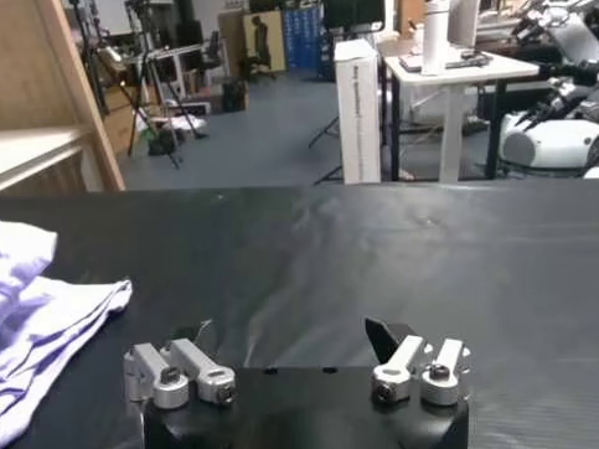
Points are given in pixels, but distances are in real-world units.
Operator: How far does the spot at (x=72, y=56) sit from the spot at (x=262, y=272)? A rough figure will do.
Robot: ~100 cm.
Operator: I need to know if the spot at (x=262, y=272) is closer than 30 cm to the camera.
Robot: Nope.
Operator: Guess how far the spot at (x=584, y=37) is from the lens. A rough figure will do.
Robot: ~233 cm.
